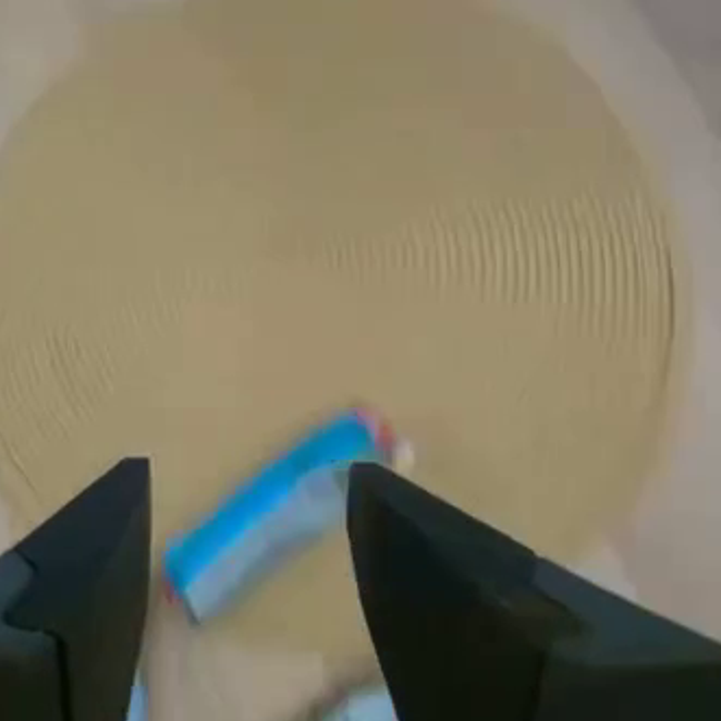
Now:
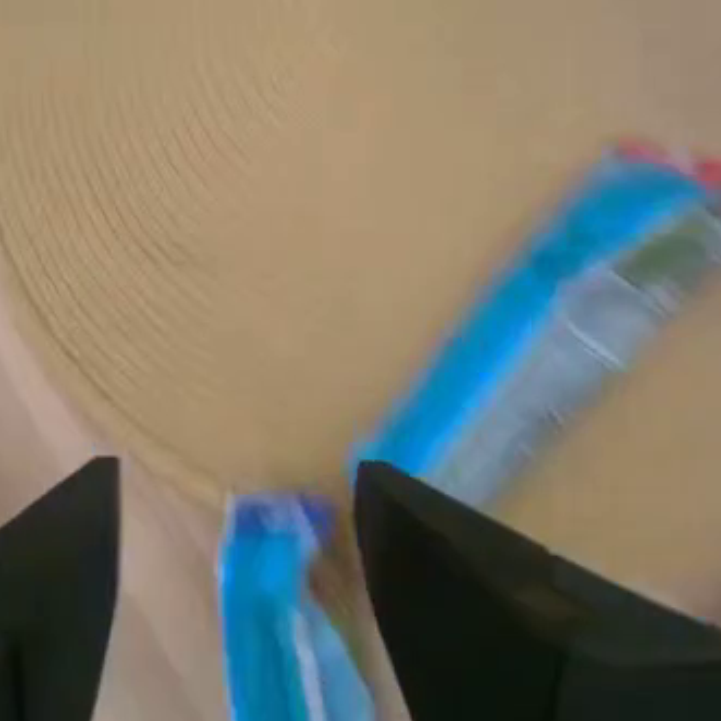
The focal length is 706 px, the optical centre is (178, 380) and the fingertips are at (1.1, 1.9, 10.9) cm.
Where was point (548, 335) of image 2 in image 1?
[293, 501]
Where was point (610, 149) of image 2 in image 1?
[345, 403]
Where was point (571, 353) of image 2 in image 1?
[304, 515]
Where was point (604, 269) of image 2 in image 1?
[329, 469]
